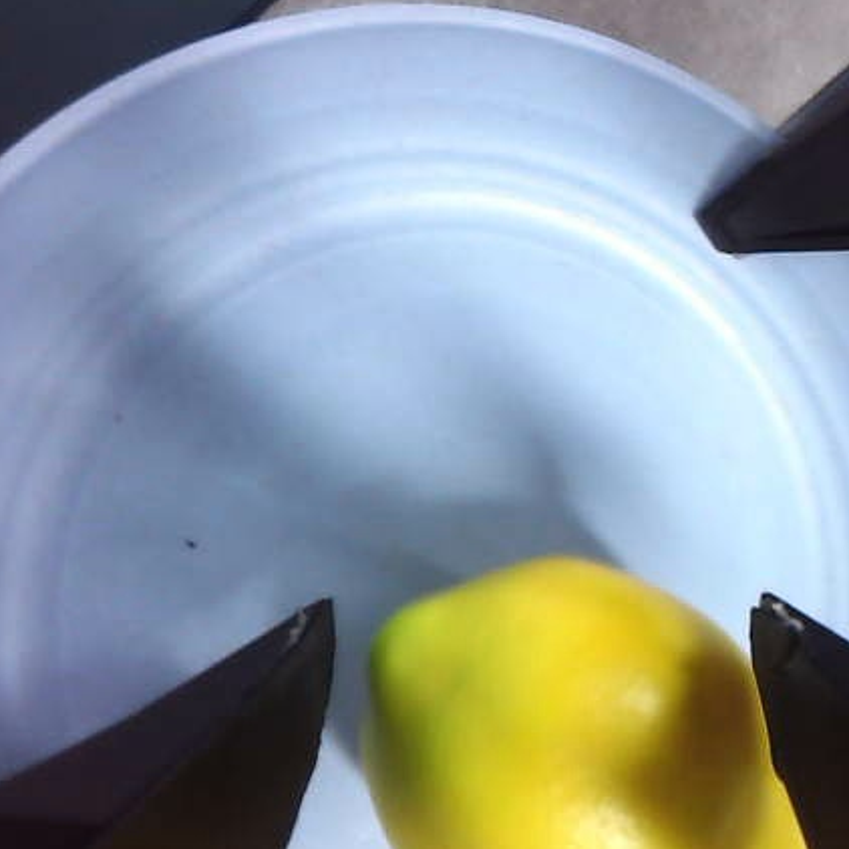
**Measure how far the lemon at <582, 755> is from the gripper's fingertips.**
Roughly 1.9 centimeters

